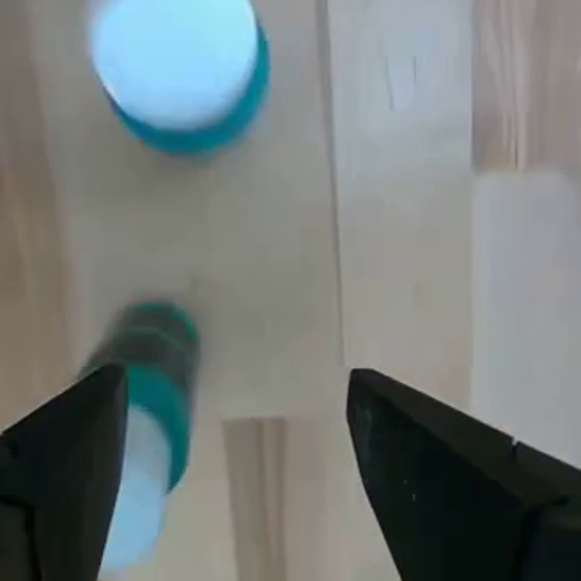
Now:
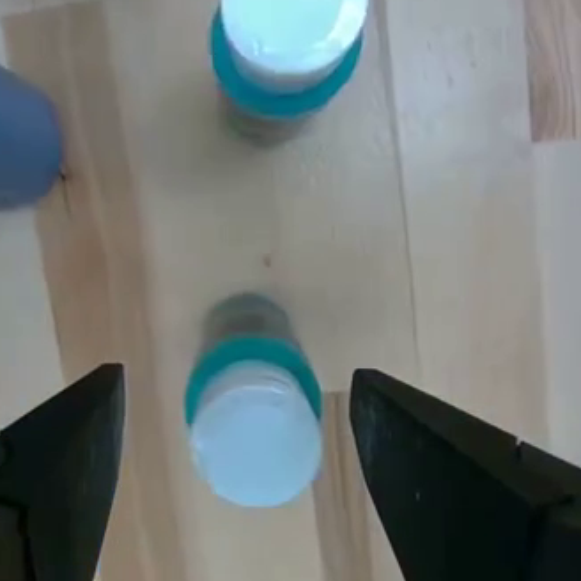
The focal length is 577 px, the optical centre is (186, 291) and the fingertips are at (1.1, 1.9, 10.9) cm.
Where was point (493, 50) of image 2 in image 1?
[439, 70]
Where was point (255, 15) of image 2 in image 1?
[133, 49]
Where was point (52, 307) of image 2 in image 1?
out of view
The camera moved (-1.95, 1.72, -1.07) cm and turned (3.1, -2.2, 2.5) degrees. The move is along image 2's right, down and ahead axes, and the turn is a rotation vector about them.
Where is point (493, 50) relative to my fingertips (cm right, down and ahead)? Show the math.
Match in image 1: (439, 70)
Lens distortion: small
Corrected for the turn = (439, 70) rotated by (-3.1, 2.2, -2.5) degrees = (451, 90)
Disparity in x = 451 − 493 = -42 px
Pixels from centre = 451 − 186 = 265 px
Depth = (focal length × move right − pixels from centre × move ahead) ÷ disparity = (577 × (-1.95) − 265 × (-1.07)) ÷ (-42) = (-1125.15 − (-283.55)) ÷ (-42) = -841.6 ÷ (-42) = 20.0 cm
Right of the camera = (x − centre x) × depth ÷ focal length = (493 − 186) × 20.0 ÷ 577 = 10.6 cm
Down from the camera = (y − centre y) × depth ÷ focal length = (50 − 291) × 20.0 ÷ 577 = -8.4 cm
From the fingertips = (right, down, depth) − fingertips = (10.6, -8.4, 20.0) − (1.1, 1.9, 10.9) = (9.5, -10.3, 9.1) cm
Between the fingers? no
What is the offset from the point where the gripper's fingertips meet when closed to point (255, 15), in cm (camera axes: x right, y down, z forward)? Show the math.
Match in image 1: (133, 49)
Lens distortion: small
Corrected for the turn = (133, 49) rotated by (-3.1, 2.2, -2.5) degrees = (147, 88)
Disparity in x = 147 − 255 = -108 px
Pixels from centre = 147 − 186 = -39 px
Depth = (focal length × move right − pixels from centre × move ahead) ÷ disparity = (577 × (-1.95) − (-39) × (-1.07)) ÷ (-108) = (-1125.15 − 41.73) ÷ (-108) = -1166.88 ÷ (-108) = 10.8 cm
Right of the camera = (x − centre x) × depth ÷ focal length = (255 − 186) × 10.8 ÷ 577 = 1.3 cm
Down from the camera = (y − centre y) × depth ÷ focal length = (15 − 291) × 10.8 ÷ 577 = -5.2 cm
From the fingertips = (right, down, depth) − fingertips = (1.3, -5.2, 10.8) − (1.1, 1.9, 10.9) = (0.2, -7.1, -0.1) cm
Between the fingers? no
